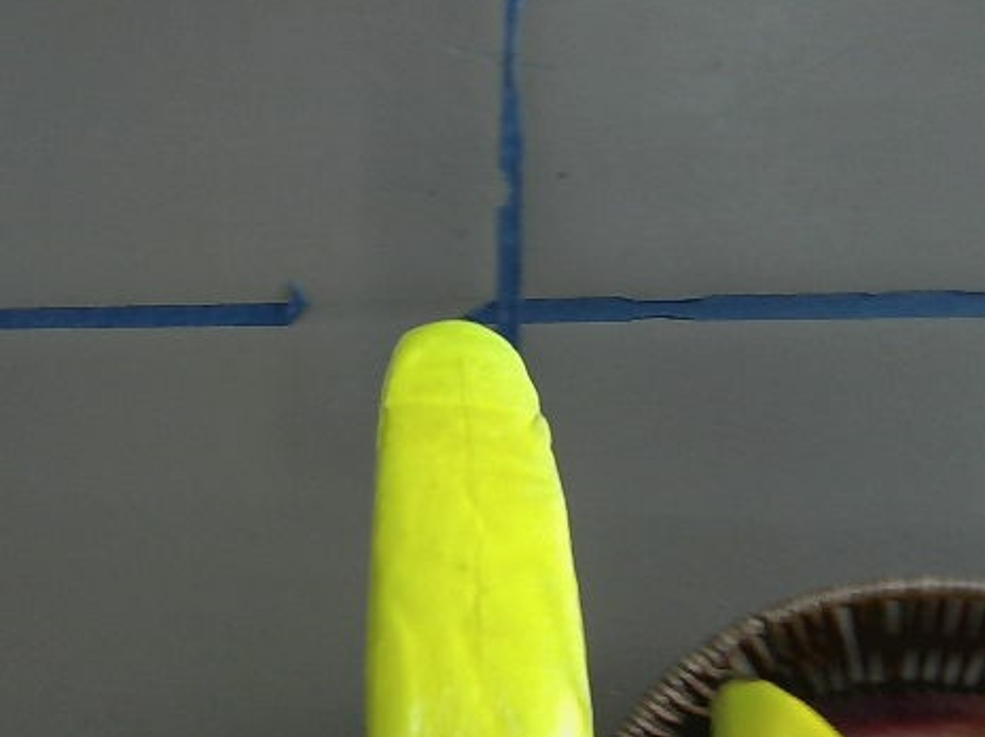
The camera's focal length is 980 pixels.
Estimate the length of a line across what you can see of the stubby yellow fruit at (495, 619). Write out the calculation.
True size ≈ 2.7 cm
Edge pixels: (369, 619), (579, 619)
Apparent size = 579 - 369 = 210 px
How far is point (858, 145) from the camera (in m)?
0.373
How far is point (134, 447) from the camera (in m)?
0.426
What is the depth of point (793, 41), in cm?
38.7
